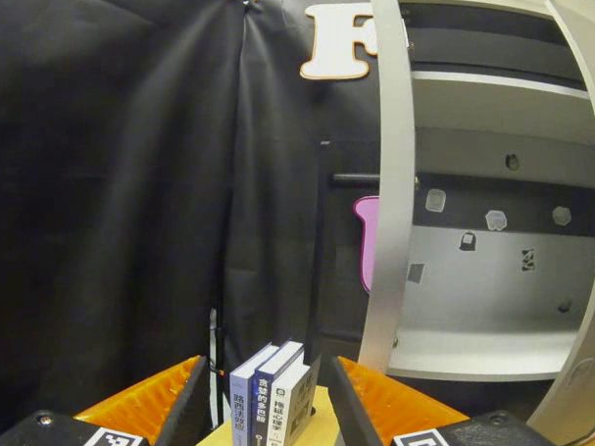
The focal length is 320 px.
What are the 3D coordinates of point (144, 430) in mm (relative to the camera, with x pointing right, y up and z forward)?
(-48, -77, 71)

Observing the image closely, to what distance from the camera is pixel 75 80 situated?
371 mm

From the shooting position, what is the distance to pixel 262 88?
0.781 meters

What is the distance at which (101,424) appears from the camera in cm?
6.7

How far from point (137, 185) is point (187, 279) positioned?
286 millimetres

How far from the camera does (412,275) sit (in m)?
0.611

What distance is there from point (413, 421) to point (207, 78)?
0.833m

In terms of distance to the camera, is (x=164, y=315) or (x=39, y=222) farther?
(x=164, y=315)

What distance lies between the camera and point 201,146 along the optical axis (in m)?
0.704

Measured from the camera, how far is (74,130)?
39.4cm

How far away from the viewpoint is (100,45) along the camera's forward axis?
392 millimetres

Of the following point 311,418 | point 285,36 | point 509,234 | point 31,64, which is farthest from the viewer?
point 285,36

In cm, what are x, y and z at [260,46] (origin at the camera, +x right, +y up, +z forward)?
(-9.6, 57.8, 76.7)

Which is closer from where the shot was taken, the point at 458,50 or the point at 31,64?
the point at 31,64

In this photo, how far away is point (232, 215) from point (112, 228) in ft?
1.236

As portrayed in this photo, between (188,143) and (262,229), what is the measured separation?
316mm

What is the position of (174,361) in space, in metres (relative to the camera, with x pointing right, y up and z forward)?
(-0.290, -0.381, 0.648)

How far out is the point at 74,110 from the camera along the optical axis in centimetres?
38.4

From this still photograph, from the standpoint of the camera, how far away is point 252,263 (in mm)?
830

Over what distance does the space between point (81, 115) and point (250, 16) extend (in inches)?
27.11

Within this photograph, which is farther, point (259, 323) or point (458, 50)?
point (259, 323)

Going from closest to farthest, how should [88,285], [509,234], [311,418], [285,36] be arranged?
[88,285] → [509,234] → [311,418] → [285,36]

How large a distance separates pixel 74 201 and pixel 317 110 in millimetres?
603
